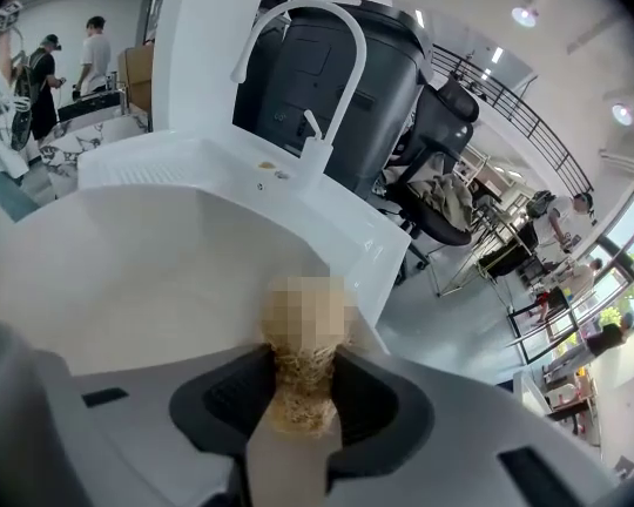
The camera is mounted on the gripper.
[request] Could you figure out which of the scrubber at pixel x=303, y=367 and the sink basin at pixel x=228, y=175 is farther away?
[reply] the sink basin
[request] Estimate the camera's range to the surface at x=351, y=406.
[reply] 7.0 cm
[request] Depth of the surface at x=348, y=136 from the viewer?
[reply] 57.2 cm
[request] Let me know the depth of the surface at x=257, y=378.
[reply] 7.3 cm
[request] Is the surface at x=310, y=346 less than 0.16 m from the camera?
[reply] yes
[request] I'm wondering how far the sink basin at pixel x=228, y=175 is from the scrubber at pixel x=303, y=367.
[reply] 47.7 cm
